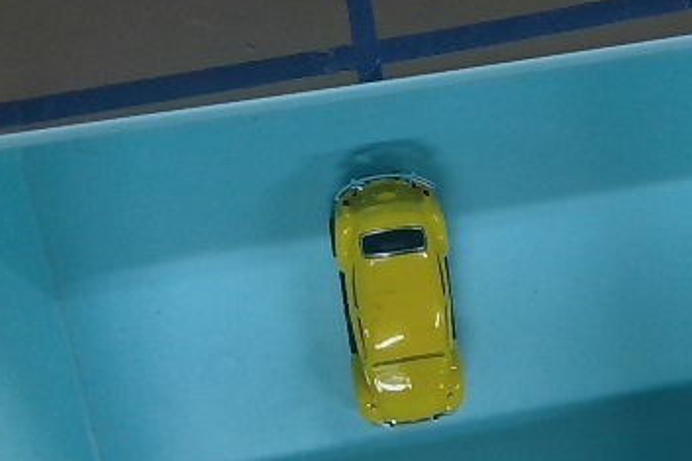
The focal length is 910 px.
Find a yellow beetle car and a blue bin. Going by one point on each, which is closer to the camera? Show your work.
Yellow beetle car: at (389, 228), depth ≈ 35.6 cm
Blue bin: at (667, 206), depth ≈ 40.2 cm
Compare the depths: 35.6 < 40.2
Closer to the camera: yellow beetle car
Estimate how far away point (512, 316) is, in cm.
40.6
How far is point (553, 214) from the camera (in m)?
0.396
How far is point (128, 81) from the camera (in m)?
0.363
